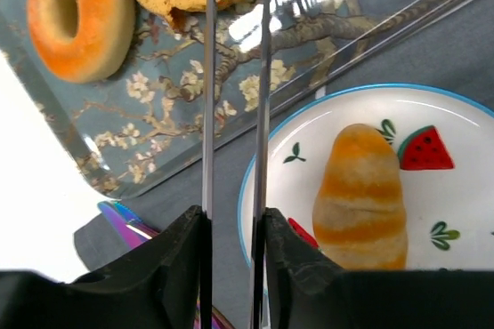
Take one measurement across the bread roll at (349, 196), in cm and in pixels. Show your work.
Real span ≈ 5.5 cm
Edge pixels: (316, 196), (402, 196)
Span in pixels = 402 - 316 = 86 px
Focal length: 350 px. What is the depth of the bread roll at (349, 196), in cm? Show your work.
Distance from the camera = focal length × real span / span in pixels = 350 × 5.5 / 86 = 22.4 cm
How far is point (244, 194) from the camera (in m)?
0.271
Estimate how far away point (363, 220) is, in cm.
22.0
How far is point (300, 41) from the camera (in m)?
0.240
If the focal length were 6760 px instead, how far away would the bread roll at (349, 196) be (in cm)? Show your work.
Distance from the camera = focal length × real span / span in pixels = 6760 × 5.5 / 86 = 432.3 cm
